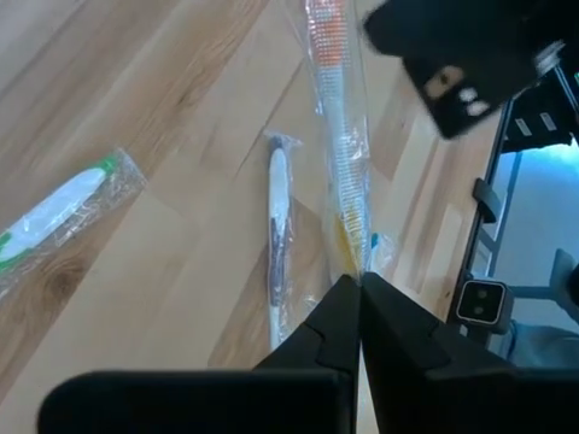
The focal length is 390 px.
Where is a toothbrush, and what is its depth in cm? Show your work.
Location: (29, 230)
Edge pixels: (13, 223), (34, 248)
Span in pixels = √((34 - 13)² + (248 - 223)²) = 33 px
Real span ≈ 1.5 cm
Distance from the camera = focal length × real span / span in pixels = 390 × 1.5 / 33 = 17.7 cm
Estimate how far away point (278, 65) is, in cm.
29.0
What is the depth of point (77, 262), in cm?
20.2
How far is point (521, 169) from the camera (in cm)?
243.3
